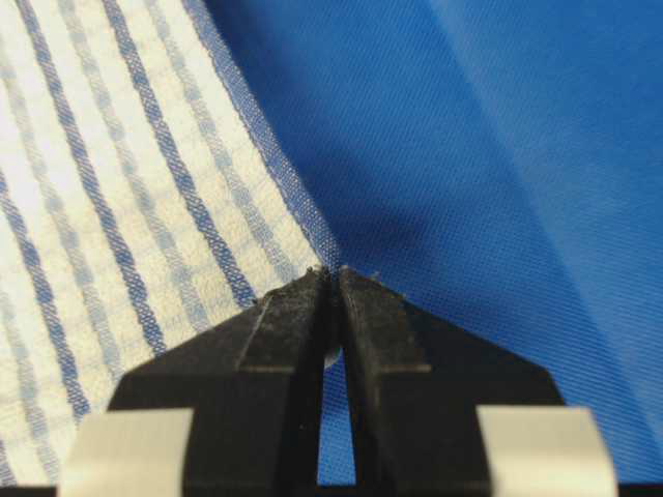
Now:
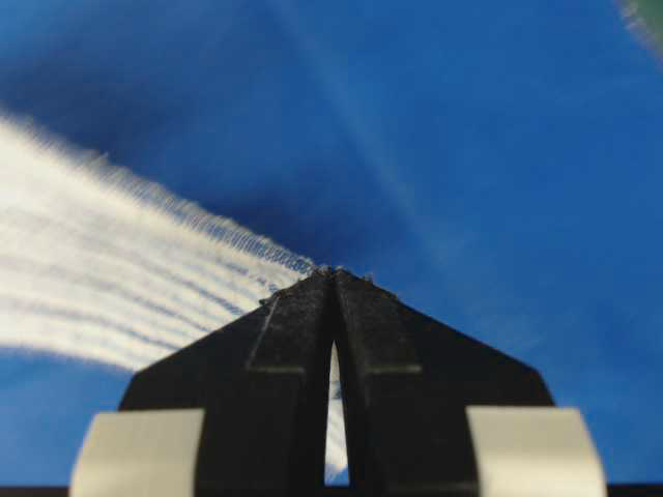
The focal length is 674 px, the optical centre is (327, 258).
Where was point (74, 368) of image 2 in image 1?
out of view
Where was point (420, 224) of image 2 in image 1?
[444, 19]
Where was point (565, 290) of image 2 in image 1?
[656, 134]
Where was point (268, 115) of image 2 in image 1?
out of view
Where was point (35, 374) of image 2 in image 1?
out of view
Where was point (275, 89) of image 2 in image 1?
out of view
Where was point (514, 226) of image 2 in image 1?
[588, 33]
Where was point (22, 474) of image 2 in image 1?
out of view
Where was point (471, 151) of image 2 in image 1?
out of view
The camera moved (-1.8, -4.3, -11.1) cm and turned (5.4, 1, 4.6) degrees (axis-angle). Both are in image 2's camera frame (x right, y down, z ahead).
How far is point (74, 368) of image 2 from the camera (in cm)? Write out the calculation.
Match in image 1: out of view, so can't triangulate
Depth ≈ 32.1 cm
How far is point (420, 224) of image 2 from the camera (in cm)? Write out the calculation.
Match in image 1: (444, 19)
Lens distortion: small
With the camera's turn undone = (444, 19) rotated by (-5.4, -1, -4.6) degrees = (412, 81)
Parallax in y = 81 - 224 = -143 px
Pixels from centre = 81 - 258 = -177 px
Depth = (focal length * move down - pixels from centre * move ahead) / parallax = (674 * (-4.3) - (-177) * (-11.1)) / (-143) = (-2898.2 - 1964.7) / (-143) = -4862.9 / (-143) = 34.0 cm
